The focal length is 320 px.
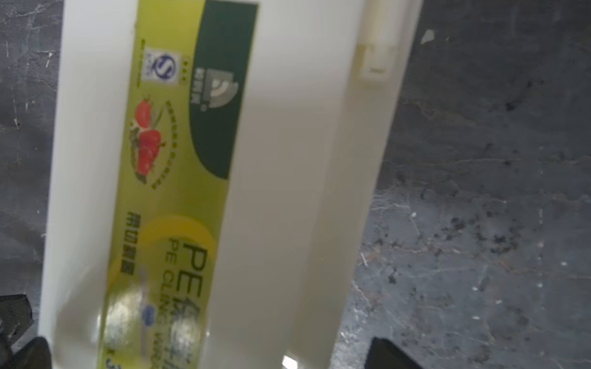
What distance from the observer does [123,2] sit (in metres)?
0.07

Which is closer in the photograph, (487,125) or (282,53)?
(282,53)

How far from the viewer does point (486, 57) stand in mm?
159

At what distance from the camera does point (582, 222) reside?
0.17 meters

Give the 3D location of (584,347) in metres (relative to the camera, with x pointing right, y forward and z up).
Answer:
(0.122, 0.178, -0.066)

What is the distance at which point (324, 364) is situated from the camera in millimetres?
85

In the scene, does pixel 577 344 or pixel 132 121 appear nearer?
pixel 132 121

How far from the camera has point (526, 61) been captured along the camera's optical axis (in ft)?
0.52

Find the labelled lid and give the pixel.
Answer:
[290, 180]

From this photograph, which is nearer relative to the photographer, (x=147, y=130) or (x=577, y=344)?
(x=147, y=130)

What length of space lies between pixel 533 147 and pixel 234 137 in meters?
0.14

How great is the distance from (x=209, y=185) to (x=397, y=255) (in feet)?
0.40

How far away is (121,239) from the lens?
0.250 feet

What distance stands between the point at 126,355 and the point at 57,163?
53 mm

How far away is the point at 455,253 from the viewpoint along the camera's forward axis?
0.562 feet

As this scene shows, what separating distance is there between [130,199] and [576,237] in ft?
0.61

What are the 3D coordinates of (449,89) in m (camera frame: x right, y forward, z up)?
(0.065, 0.160, 0.040)

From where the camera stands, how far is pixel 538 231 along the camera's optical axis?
6.69 inches
